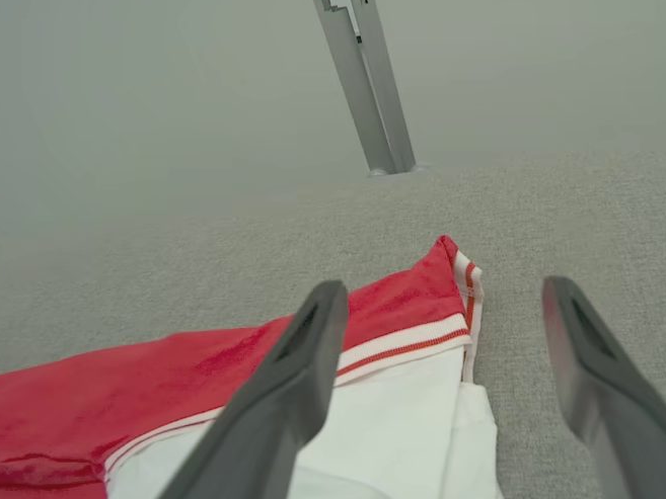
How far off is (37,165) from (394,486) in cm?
96.7

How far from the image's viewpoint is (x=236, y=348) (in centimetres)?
26.3

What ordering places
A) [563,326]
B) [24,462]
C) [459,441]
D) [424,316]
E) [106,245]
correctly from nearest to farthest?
[563,326] < [459,441] < [424,316] < [24,462] < [106,245]

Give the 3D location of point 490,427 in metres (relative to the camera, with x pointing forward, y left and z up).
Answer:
(0.185, -0.060, -0.069)

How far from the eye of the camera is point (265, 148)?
0.803 m

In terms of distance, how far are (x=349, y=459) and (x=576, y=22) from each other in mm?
585

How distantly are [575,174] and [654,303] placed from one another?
0.498ft

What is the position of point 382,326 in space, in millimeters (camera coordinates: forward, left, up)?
(236, -24, -37)

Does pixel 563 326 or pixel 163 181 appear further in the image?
pixel 163 181

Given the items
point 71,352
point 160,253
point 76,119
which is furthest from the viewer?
point 76,119

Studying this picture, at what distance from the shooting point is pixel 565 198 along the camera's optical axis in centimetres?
31.3

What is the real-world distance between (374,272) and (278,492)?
0.772ft

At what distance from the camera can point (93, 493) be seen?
0.237 m

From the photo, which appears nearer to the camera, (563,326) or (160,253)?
(563,326)

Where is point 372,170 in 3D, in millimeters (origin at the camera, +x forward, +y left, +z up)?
(772, -62, 121)

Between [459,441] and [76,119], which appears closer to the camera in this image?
[459,441]

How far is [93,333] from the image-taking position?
0.354 m

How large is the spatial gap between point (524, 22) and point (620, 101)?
162mm

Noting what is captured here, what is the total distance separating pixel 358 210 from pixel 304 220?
0.146 ft

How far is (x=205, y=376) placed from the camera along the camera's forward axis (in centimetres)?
25.9

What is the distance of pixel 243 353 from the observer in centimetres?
26.1

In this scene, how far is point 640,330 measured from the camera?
0.671 ft

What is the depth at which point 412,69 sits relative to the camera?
65.7 cm
